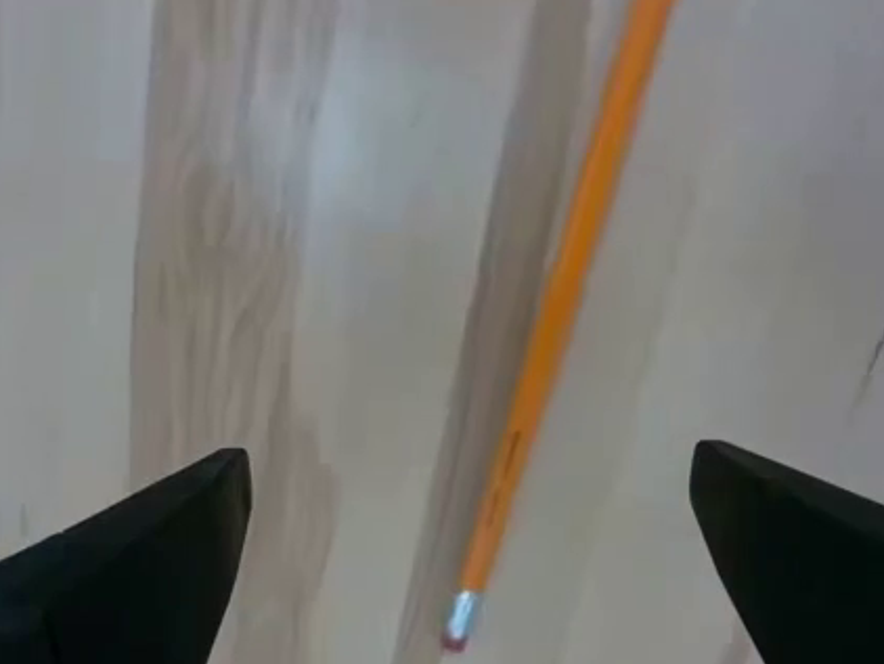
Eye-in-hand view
- Could you work out how far sideways the hand has to go to line up with the loose orange pencil at column 556, row 311?
[A] right by 2.5 cm [B] left by 2.5 cm
- [A] right by 2.5 cm
- Along the approach direction, how far is the loose orange pencil at column 556, row 311 past the fingertips?
[A] 0.6 cm [B] 1.2 cm [C] 2.7 cm [D] 5.7 cm
- [D] 5.7 cm
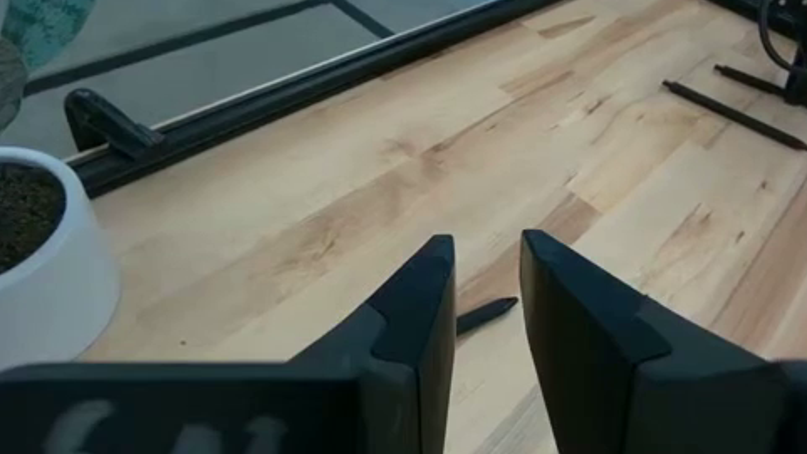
- Along the approach direction, how far is the pen at column 484, row 312 past the fingertips?
[A] 36.5 cm [B] 18.1 cm
- [B] 18.1 cm
